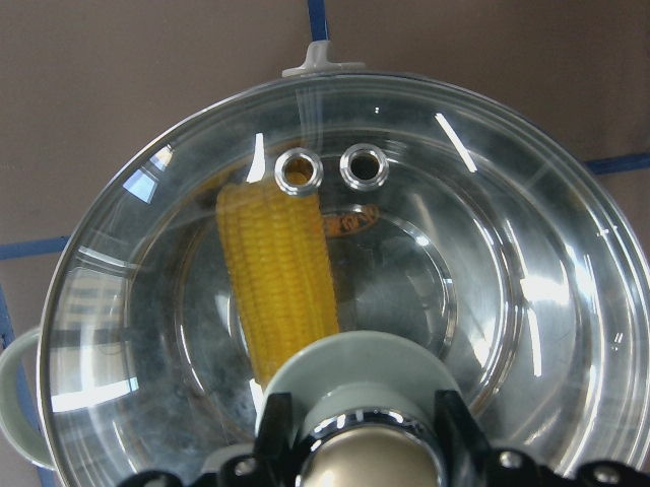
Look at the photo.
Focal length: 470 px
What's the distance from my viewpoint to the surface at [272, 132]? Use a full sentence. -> The distance between the lens and the surface at [272, 132] is 19.0 cm.
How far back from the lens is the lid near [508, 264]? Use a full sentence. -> The distance between the lens and the lid near [508, 264] is 24.4 cm.
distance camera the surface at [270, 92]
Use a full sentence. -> The photo places the surface at [270, 92] at a depth of 17.5 cm.
